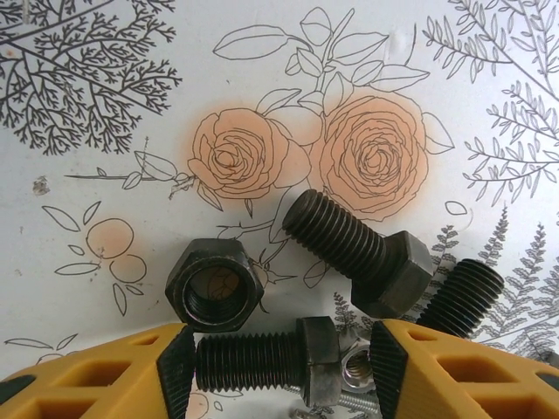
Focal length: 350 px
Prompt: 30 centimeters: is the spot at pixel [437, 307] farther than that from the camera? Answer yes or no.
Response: No

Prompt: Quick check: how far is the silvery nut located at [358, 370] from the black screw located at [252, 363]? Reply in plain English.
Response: Going straight from the silvery nut located at [358, 370] to the black screw located at [252, 363] covers 4 centimeters.

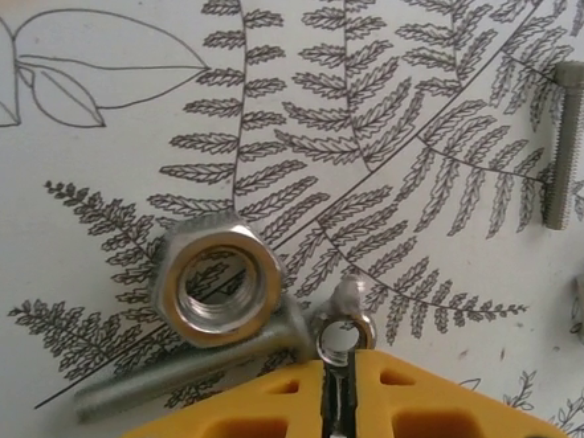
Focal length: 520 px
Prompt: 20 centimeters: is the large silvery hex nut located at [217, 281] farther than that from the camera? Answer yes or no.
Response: No

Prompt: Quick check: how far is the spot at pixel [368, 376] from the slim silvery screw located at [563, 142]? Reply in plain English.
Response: Going straight from the spot at pixel [368, 376] to the slim silvery screw located at [563, 142] covers 6 centimeters.

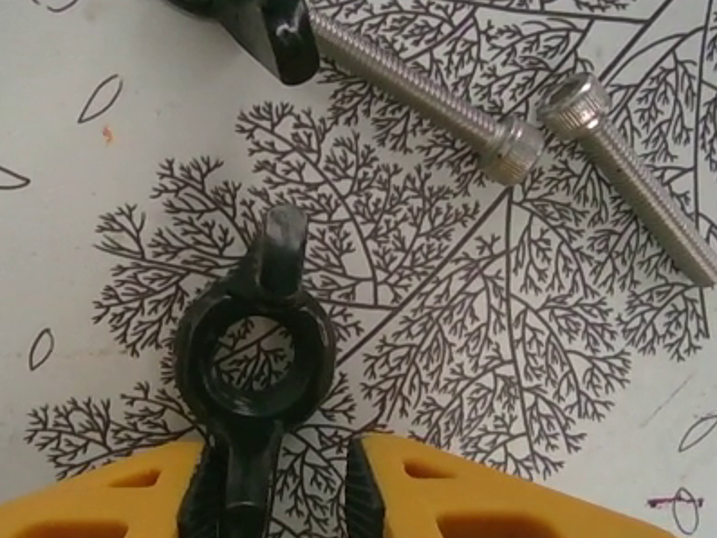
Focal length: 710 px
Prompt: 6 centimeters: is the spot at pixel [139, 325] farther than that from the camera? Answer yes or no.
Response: Yes

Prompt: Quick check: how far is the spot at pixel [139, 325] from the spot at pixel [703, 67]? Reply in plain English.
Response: Going straight from the spot at pixel [139, 325] to the spot at pixel [703, 67] covers 8 centimeters.

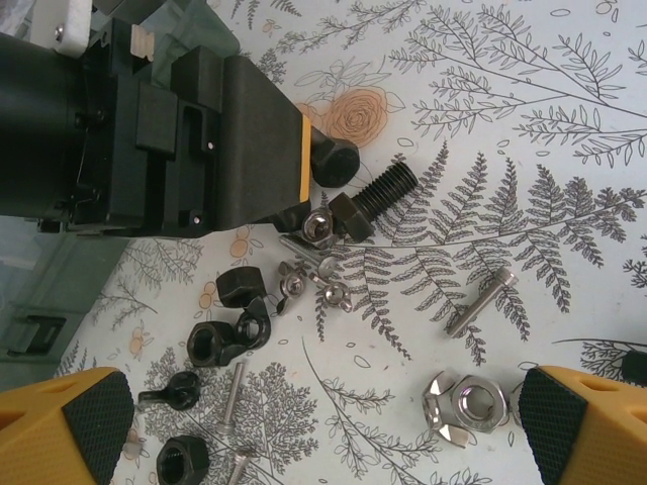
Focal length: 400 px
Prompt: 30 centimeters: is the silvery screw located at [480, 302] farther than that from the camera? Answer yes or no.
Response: No

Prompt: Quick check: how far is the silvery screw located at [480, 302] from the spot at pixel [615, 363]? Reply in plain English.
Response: Going straight from the silvery screw located at [480, 302] to the spot at pixel [615, 363] covers 5 centimeters.

